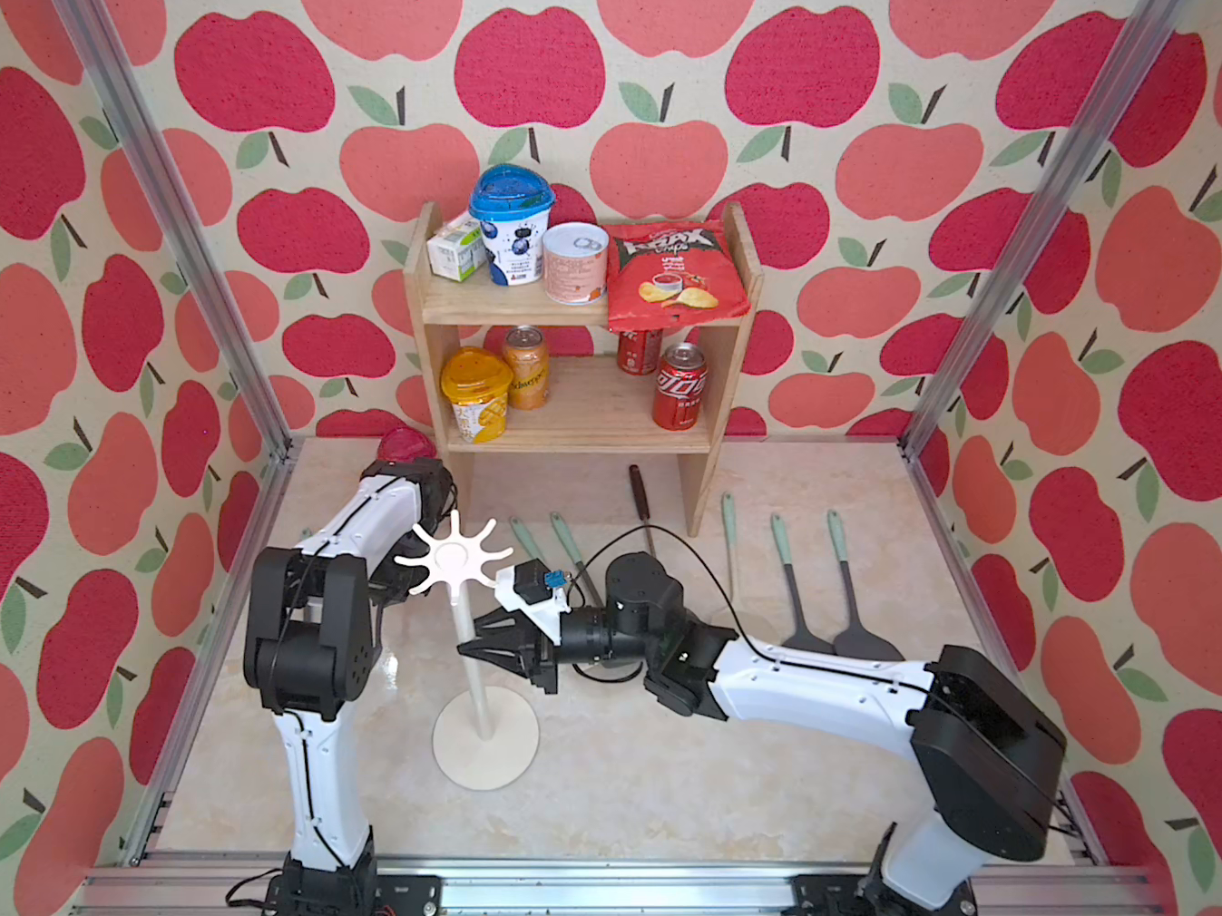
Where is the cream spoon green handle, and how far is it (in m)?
(728, 516), 1.113 m
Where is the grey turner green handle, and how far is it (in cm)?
(802, 639), 97.2 cm
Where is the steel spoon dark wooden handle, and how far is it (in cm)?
(636, 476), 116.7 cm
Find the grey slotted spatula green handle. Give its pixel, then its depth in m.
(857, 642), 0.968 m
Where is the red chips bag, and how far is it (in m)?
(659, 277), 0.760 m
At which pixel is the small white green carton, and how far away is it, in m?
(457, 251), 0.784 m
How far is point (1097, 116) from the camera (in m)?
0.815
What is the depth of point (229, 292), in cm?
104.2
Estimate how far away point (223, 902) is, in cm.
73.0
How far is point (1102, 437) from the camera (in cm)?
83.7
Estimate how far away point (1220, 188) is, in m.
0.689
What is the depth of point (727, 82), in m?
0.835
